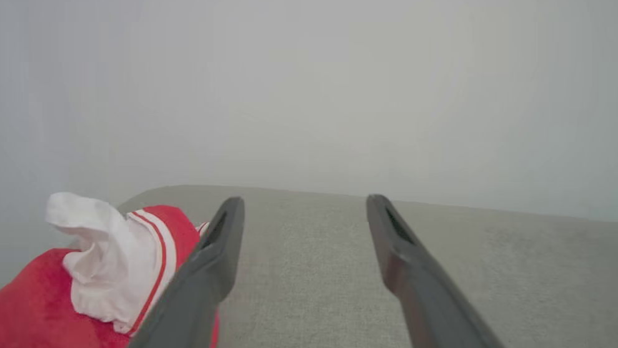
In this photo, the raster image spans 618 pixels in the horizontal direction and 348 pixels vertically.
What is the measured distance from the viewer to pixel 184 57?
554 millimetres

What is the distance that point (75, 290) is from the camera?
216 millimetres

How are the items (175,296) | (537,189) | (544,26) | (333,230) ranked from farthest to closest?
(537,189) → (544,26) → (333,230) → (175,296)

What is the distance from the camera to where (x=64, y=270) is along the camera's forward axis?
0.22m

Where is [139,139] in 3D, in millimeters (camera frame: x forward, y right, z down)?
(626, -351, -71)

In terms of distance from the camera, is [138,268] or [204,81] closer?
[138,268]

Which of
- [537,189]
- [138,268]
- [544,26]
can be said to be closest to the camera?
[138,268]

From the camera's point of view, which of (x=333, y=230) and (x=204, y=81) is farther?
(x=204, y=81)

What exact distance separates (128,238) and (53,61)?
56.2cm

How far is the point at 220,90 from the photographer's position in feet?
1.89

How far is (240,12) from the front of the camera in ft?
1.70

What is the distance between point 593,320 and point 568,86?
48.2cm

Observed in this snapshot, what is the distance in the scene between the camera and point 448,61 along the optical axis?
0.54 meters

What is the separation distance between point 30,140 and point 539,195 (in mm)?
1099

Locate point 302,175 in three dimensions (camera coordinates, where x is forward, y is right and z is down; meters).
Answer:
(0.644, -0.013, 0.003)

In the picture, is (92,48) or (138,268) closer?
(138,268)

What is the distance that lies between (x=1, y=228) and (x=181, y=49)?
1.788 feet

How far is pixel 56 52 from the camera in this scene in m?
0.56

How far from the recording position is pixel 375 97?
22.54 inches

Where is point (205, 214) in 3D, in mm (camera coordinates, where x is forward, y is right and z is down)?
(411, -138, 55)

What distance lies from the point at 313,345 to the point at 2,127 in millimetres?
726

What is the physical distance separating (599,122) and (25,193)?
120.9 centimetres

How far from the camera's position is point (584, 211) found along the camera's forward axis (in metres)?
0.65
